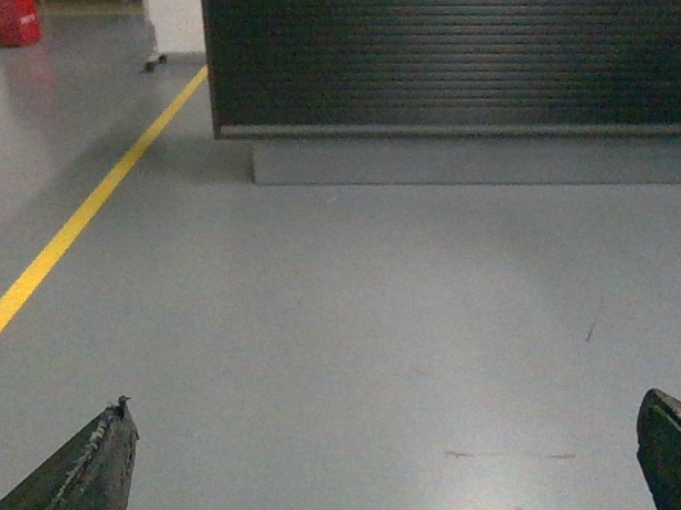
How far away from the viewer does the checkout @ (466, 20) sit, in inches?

about 60.8 in

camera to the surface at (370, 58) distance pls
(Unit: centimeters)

about 158.3 cm

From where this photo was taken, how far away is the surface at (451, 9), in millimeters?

about 1534 mm

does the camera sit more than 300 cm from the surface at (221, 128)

no

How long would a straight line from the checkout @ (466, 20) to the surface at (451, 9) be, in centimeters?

about 4.6 cm

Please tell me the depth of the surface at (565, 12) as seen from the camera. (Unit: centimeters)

about 153.8 cm

